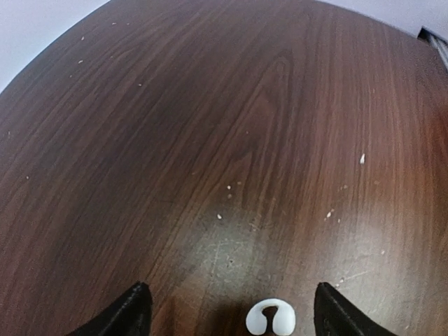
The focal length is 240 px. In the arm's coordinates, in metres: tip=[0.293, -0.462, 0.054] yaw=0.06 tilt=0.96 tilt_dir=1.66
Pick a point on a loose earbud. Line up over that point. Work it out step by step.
Loose earbud: pixel (272, 315)
Where the gripper would land: (234, 298)
Gap right in the picture ≈ 0.022 m
Gap up in the picture ≈ -0.011 m
Picture right, in the arm's axes = (cos(yaw), sin(yaw)) = (cos(0.06), sin(0.06)) = (0.998, 0.060)
Picture up, in the arm's axes = (-sin(yaw), cos(yaw)) = (-0.060, 0.998)
Move = gap right × picture right + gap up × picture up = 0.022 × (0.998, 0.060) + (-0.011) × (-0.060, 0.998) = (0.023, -0.010) m
Goal = tip + move = (0.293, -0.462) + (0.023, -0.010) = (0.316, -0.472) m
Distance to move = √(0.023² + (-0.010)²) = 0.025 m
Lined up already (within 0.02 m)? 0.025 ≥ 0.02, so no
